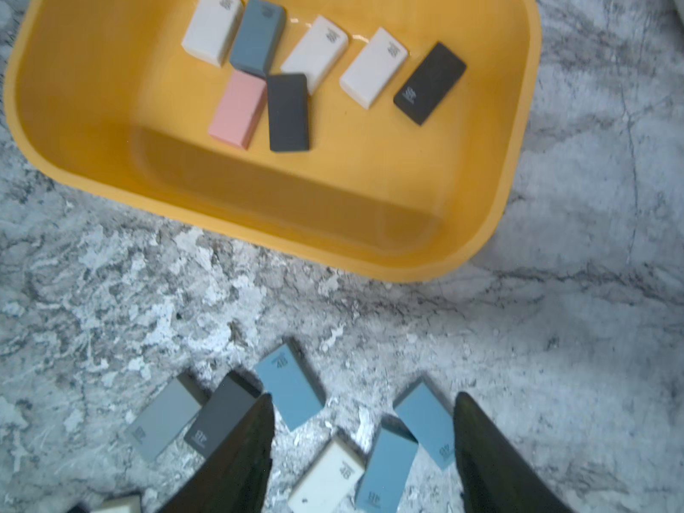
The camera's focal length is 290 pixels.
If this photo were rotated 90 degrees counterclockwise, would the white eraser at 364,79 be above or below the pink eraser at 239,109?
Above.

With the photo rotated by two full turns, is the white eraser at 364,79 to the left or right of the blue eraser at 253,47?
Right.

